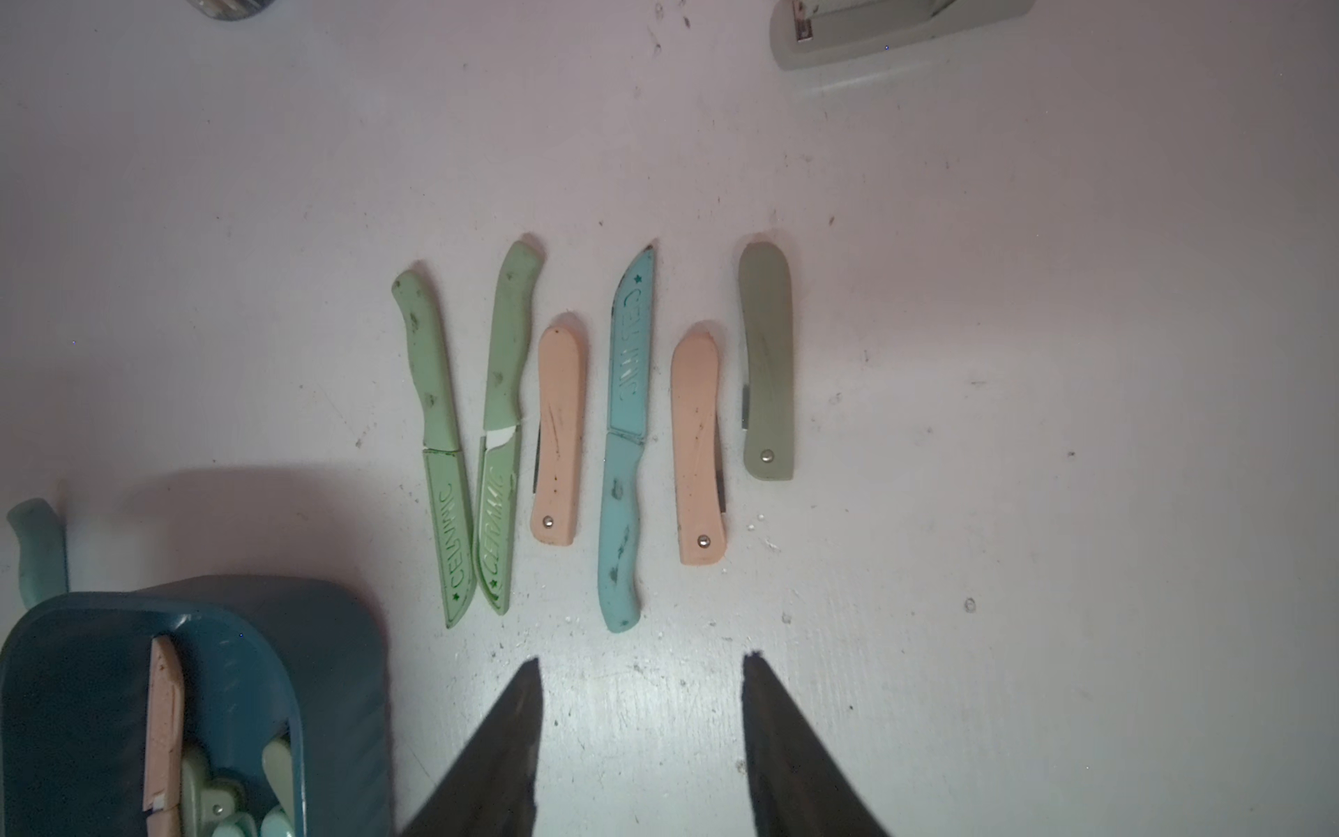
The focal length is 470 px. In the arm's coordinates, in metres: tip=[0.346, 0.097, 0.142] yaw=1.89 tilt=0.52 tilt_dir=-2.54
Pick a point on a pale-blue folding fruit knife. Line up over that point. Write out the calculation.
Pale-blue folding fruit knife: pixel (630, 335)
Going straight down, the gripper lands at: (697, 541)
Error right in the picture ~ -0.032 m
Error up in the picture ~ 0.093 m
Picture right, in the arm's axes = (cos(yaw), sin(yaw)) = (cos(1.89), sin(1.89)) = (-0.314, 0.949)
Picture up, in the arm's axes = (-sin(yaw), cos(yaw)) = (-0.949, -0.314)
Move = error right * picture right + error up * picture up = -0.032 * (-0.314, 0.949) + 0.093 * (-0.949, -0.314) = (-0.078, -0.060) m
Goal = tip + move = (0.346, 0.097) + (-0.078, -0.060) = (0.268, 0.037) m
Length of the move = sqrt((-0.078)**2 + (-0.060)**2) = 0.098 m
Lined up to begin with (within 0.02 m)? 0.098 >= 0.02, so no
